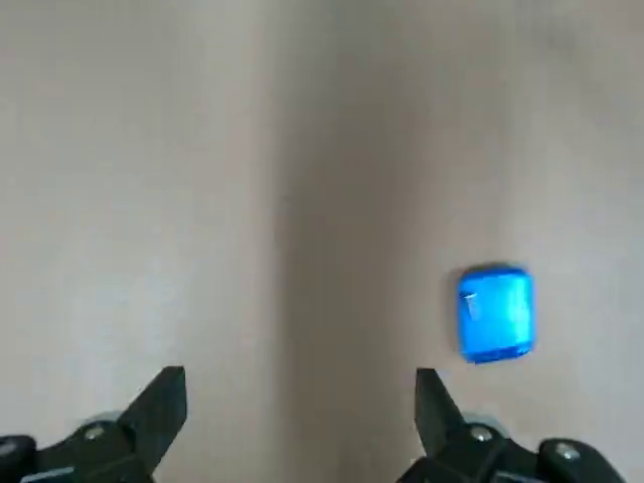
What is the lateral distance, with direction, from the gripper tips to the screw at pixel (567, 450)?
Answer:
My estimate is 6.5 centimeters to the right.
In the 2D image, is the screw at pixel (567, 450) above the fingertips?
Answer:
No.
